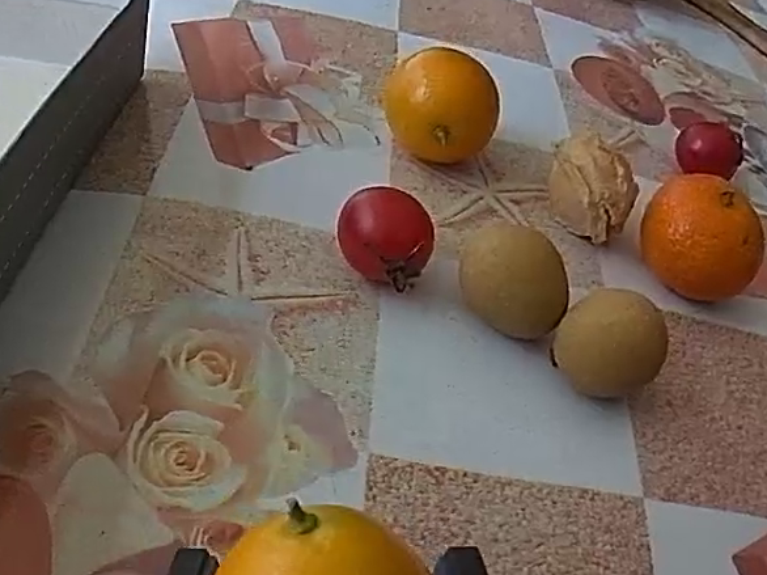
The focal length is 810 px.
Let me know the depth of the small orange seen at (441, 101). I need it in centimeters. It's 21.6 cm away.
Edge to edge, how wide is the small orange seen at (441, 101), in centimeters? Around 3.3 cm across.
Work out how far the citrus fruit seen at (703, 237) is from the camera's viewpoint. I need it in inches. I'd estimate 7.9 in.
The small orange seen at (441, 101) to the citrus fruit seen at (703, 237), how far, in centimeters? Roughly 8.2 cm in a straight line.
